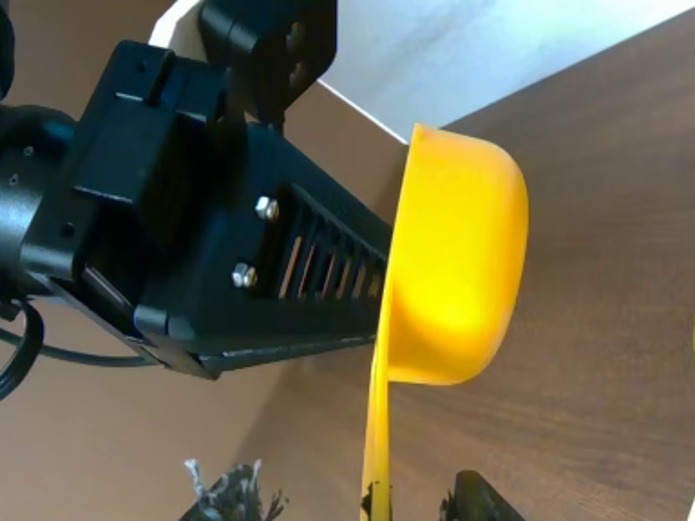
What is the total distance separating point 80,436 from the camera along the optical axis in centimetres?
81.4

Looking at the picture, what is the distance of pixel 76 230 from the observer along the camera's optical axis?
0.426 ft

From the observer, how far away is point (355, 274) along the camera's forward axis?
0.563 feet

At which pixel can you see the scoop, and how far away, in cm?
(464,255), 12.5 cm

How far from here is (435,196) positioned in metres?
0.13

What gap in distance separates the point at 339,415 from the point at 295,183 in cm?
54.3

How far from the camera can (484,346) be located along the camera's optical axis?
0.13 m

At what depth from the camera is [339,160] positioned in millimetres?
990

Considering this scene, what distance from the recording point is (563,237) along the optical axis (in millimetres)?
499

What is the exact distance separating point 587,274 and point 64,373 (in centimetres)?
70.1

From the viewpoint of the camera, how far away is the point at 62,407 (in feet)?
2.66

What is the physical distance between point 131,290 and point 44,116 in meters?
0.06

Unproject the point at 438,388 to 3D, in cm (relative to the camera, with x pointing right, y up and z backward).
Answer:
(8.4, -11.7, -53.3)

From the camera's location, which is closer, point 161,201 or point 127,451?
point 161,201

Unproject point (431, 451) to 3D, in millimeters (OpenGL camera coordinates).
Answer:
(71, -162, -490)

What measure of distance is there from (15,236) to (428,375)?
0.12 m

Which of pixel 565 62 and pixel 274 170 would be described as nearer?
pixel 274 170

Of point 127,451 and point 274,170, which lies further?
point 127,451
